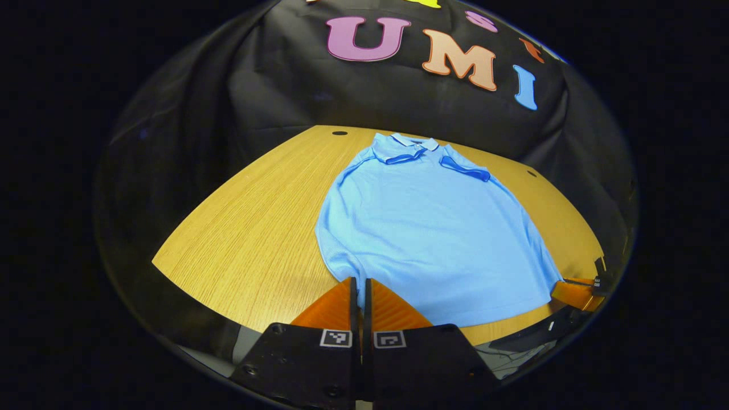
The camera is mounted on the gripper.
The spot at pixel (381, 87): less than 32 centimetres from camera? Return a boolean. false
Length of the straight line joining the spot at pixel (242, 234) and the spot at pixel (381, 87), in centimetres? 67.9 centimetres
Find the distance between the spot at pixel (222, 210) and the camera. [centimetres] 21.8 centimetres
